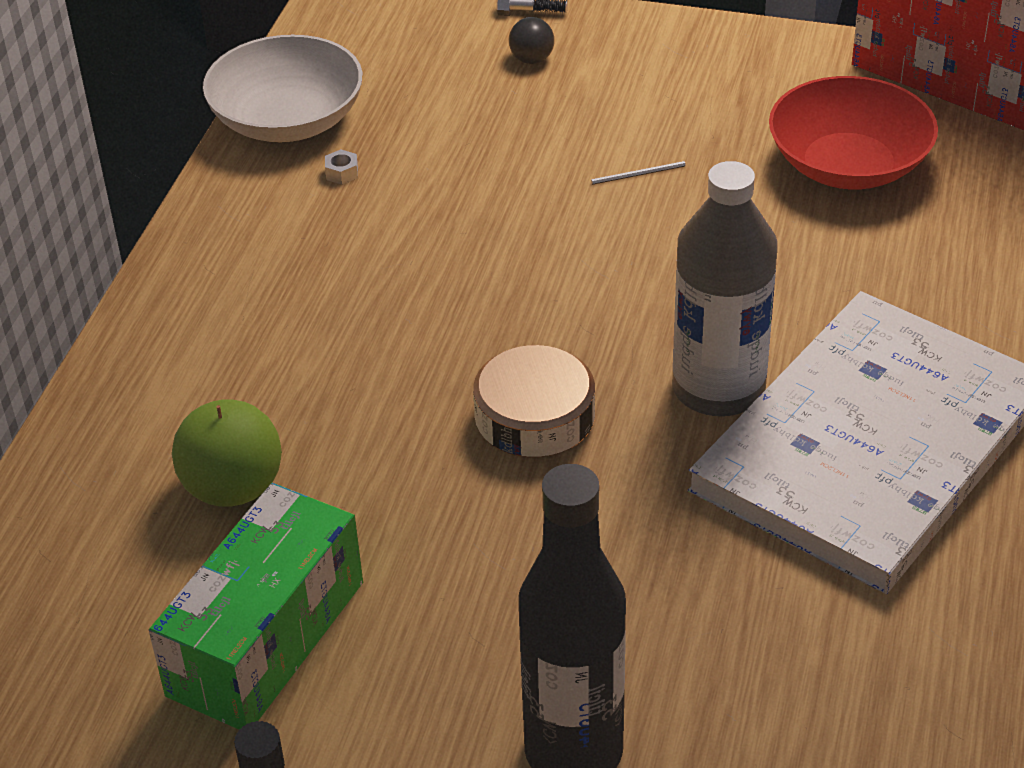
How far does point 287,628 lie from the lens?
3.965 feet

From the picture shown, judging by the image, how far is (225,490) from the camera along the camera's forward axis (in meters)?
1.306

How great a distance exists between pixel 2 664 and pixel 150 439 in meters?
0.210

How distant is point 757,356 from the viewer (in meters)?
1.364

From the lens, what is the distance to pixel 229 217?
157.0 cm

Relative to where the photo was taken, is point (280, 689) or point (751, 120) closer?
point (280, 689)

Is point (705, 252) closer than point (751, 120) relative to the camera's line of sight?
Yes

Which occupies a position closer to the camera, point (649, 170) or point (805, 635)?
point (805, 635)

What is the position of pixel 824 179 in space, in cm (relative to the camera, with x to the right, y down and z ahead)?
(24.4, -16.0, 154.0)

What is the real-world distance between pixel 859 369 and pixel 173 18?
88.88 inches

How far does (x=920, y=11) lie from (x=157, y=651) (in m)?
0.836

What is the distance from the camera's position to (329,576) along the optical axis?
124.0cm

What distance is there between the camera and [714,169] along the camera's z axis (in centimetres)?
129.1

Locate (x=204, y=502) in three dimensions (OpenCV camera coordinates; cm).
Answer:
(-21.0, 8.1, 134.7)

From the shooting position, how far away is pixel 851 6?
3366 mm

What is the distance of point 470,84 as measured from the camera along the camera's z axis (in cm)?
169.2

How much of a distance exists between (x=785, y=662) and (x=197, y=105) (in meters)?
2.186
